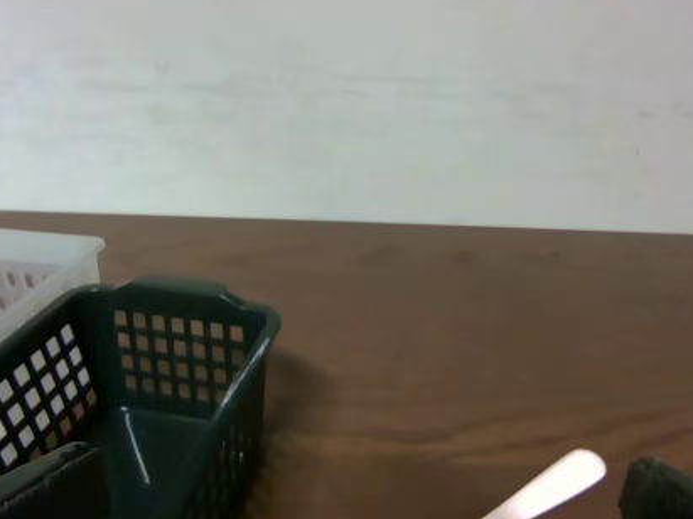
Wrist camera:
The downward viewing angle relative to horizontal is 27°.
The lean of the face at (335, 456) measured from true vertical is 90°.
